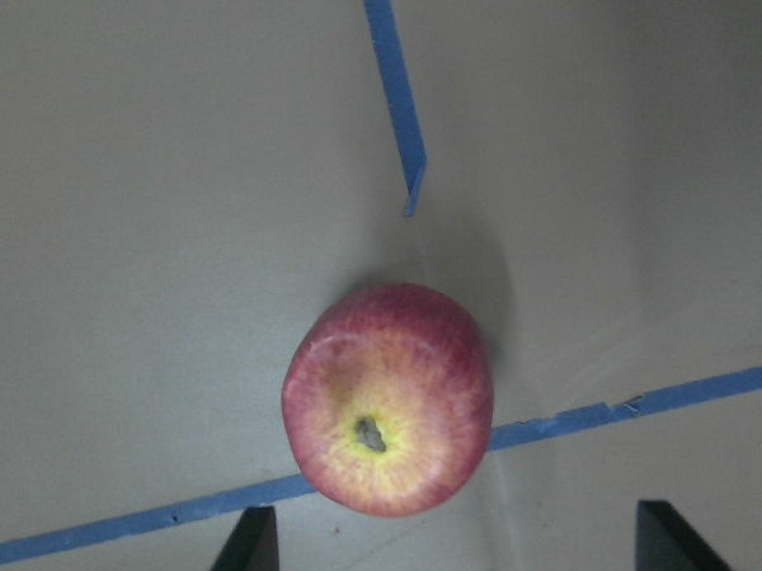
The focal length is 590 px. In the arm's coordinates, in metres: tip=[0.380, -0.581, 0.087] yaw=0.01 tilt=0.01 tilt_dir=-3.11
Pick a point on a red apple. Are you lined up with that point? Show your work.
Red apple: pixel (387, 390)
Spot straight below the gripper: (447, 478)
Offset right in the image ~ -0.019 m
Offset up in the image ~ 0.028 m
Image right, in the arm's axes = (cos(yaw), sin(yaw)) = (cos(0.01), sin(0.01)) = (1.000, 0.010)
Image up, in the arm's axes = (-sin(yaw), cos(yaw)) = (-0.010, 1.000)
Move = offset right * image right + offset up * image up = -0.019 * (1.000, 0.010) + 0.028 * (-0.010, 1.000) = (-0.019, 0.028) m
New position = tip + move = (0.380, -0.581) + (-0.019, 0.028) = (0.361, -0.553) m
Distance to move = sqrt((-0.019)**2 + 0.028**2) = 0.034 m
Lined up (within 0.02 m)? 0.034 >= 0.02, so no
